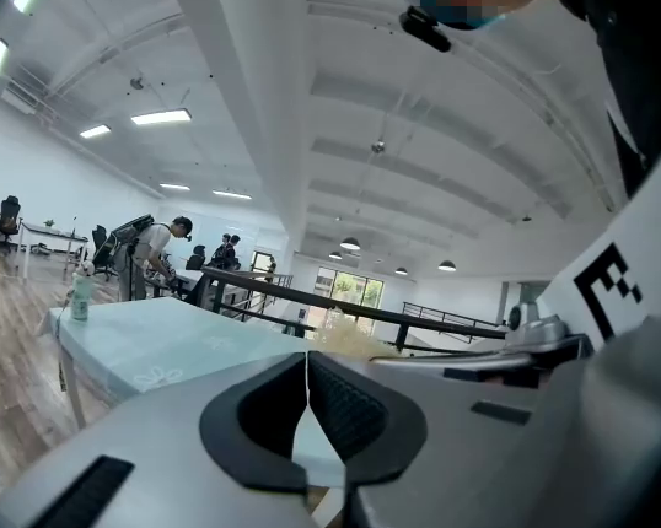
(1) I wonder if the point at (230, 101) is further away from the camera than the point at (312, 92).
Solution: Nope
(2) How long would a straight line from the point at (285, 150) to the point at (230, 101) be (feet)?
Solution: Around 4.2 feet, point to point.
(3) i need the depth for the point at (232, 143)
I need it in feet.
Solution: The depth is 10.2 feet.
